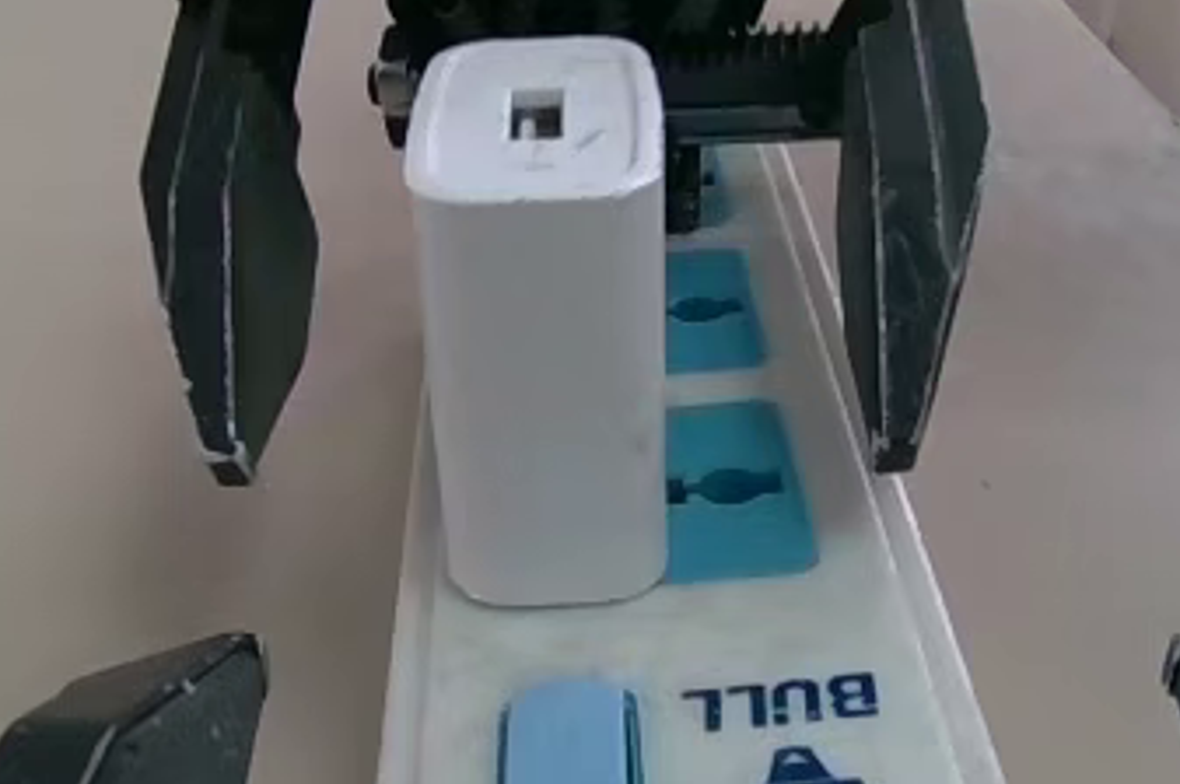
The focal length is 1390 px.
How wide should I open the fingers to get around the white charger at (537, 138)? [cm] Just the number.

2.3

how long the white charger at (537, 138) is? [cm] Just the number.

5.7

